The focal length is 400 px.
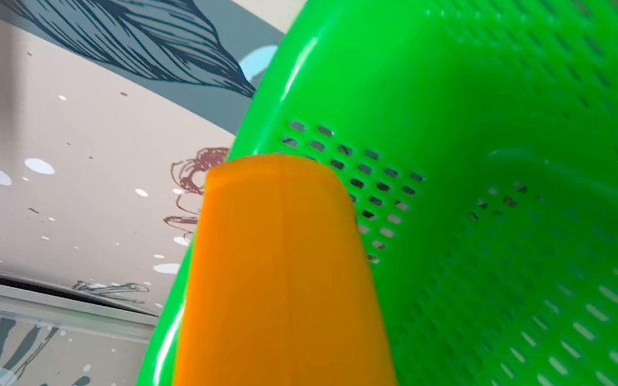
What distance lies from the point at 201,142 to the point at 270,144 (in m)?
0.13

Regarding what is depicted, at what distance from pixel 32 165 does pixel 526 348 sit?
35.6 cm

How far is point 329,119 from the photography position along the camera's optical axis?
0.483 feet

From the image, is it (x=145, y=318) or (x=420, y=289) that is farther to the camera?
(x=145, y=318)

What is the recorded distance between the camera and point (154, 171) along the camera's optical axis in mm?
307

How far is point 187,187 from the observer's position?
1.043 feet

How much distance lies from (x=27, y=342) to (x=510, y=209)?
713mm

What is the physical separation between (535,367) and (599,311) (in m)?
0.03

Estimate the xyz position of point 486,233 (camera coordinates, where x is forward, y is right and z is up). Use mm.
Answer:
(167, 72, -15)

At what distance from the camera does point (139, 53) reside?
20.7cm

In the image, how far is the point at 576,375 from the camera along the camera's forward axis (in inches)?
5.10

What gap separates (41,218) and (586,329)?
45.8 centimetres

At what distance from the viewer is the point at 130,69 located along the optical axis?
218 millimetres

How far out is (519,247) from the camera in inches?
6.10

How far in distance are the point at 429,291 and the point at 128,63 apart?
0.624 ft

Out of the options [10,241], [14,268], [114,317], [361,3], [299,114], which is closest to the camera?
[361,3]

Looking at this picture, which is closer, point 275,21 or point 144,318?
point 275,21

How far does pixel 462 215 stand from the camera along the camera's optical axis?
0.577ft

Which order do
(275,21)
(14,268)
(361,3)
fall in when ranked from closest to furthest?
(361,3)
(275,21)
(14,268)

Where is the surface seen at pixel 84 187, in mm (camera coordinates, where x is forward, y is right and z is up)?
(344, -198, 5)

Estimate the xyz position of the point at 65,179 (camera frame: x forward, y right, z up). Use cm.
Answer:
(33.4, -20.9, 1.2)

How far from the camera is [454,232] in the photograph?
0.586ft

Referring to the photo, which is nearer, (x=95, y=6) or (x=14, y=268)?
(x=95, y=6)
